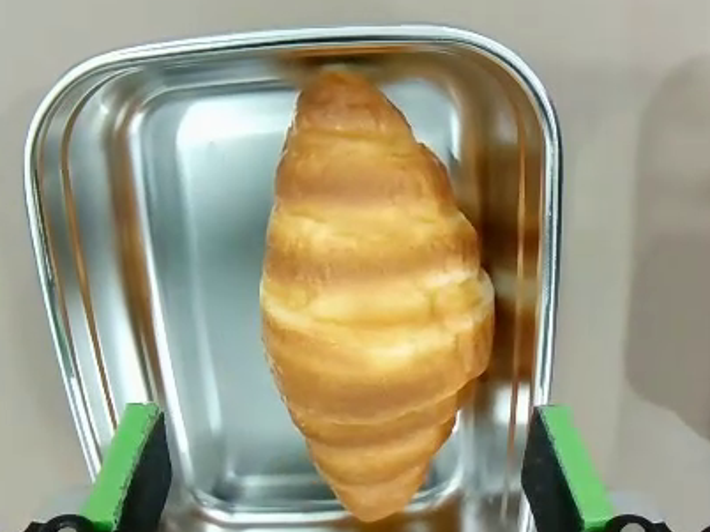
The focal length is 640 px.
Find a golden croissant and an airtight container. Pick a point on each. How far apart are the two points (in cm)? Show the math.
Golden croissant: pixel (370, 296), depth ≈ 16.2 cm
Airtight container: pixel (62, 174), depth ≈ 14.9 cm
Difference in the image plane ≈ 8.3 cm
Depth difference = 16.2 − 14.9 = 1.3 cm
Straight-line distance = √(difference in the image plane² + depth difference²) = √(8.3² + 1.3²) = 8.4 cm
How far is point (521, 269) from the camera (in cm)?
16.4
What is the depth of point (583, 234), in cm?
20.7
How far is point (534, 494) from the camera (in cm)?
11.9
